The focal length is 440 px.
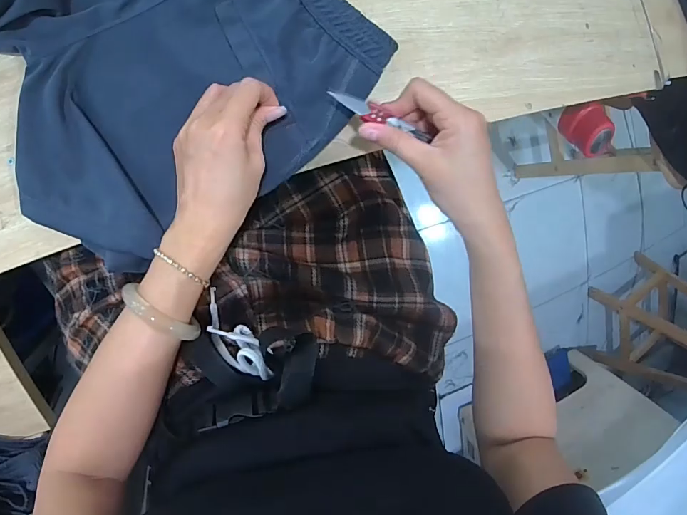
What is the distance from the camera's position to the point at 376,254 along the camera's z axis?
16.78 inches

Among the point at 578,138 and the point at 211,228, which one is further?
the point at 578,138

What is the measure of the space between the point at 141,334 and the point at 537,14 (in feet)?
1.69

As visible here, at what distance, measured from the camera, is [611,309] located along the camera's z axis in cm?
157.4

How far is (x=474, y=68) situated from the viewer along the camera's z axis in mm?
408

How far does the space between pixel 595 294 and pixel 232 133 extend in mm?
1679

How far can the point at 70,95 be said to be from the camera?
308 mm

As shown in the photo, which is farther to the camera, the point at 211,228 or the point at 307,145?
the point at 307,145

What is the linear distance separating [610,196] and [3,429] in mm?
1853

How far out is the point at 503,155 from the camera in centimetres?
129.7

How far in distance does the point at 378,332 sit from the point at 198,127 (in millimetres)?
236

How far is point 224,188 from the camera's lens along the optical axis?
0.30 meters

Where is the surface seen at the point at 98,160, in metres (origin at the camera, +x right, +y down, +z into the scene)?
(-0.202, -0.084, 0.320)

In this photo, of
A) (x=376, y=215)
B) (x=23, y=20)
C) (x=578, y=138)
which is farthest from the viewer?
(x=578, y=138)

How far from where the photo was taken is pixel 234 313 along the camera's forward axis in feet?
1.30

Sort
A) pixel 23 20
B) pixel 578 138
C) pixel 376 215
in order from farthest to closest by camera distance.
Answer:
pixel 578 138, pixel 376 215, pixel 23 20

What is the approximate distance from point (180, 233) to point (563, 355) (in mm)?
1551

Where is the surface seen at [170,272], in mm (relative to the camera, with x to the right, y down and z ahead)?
(-124, 11, 298)

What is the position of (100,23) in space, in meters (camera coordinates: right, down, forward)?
(-0.197, -0.207, 0.294)

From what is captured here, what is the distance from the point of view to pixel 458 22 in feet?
1.29

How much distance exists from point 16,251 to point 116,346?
170 millimetres

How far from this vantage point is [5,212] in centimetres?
31.9

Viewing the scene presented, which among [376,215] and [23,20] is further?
[376,215]
